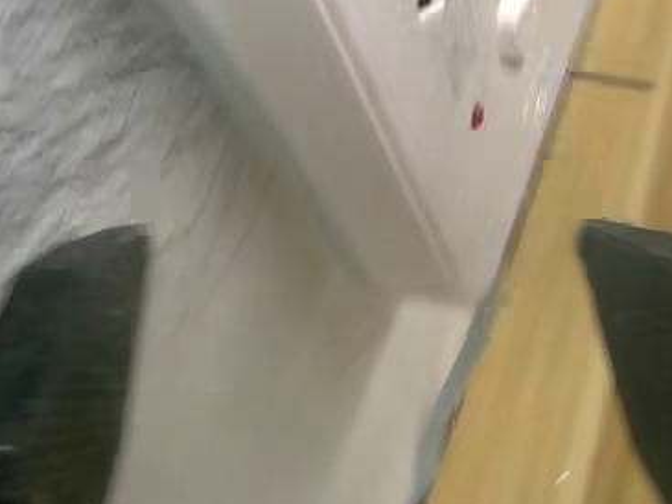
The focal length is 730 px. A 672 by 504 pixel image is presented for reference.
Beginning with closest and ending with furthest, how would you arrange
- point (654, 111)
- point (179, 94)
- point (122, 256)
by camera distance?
point (122, 256), point (179, 94), point (654, 111)

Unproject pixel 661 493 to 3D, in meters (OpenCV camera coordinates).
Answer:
(0.035, 0.026, 0.082)

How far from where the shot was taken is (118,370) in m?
0.080

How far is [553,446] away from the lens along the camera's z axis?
0.966 feet

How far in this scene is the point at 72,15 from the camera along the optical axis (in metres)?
0.093

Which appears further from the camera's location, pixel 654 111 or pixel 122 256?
pixel 654 111

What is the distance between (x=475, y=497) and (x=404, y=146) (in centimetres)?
22.0

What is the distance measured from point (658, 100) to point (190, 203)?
1.175 feet

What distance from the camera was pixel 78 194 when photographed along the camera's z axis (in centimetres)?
10.2

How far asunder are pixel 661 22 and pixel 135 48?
0.432 metres

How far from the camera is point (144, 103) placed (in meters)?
0.107

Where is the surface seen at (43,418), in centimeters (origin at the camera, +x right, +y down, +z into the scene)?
(-2.5, 1.4, 6.3)

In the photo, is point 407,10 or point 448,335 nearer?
point 407,10

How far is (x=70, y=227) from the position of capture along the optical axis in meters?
0.102

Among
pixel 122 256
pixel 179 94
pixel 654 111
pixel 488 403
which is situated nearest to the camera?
pixel 122 256

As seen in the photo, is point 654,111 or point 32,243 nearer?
point 32,243

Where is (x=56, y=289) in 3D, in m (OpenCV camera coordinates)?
(-0.029, 0.004, 0.074)

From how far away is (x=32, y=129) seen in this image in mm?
93

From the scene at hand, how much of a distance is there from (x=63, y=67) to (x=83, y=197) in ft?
0.063

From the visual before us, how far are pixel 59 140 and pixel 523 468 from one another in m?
0.245

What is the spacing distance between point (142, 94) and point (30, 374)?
54mm

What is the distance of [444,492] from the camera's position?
0.963 ft

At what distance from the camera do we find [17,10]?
0.086 meters
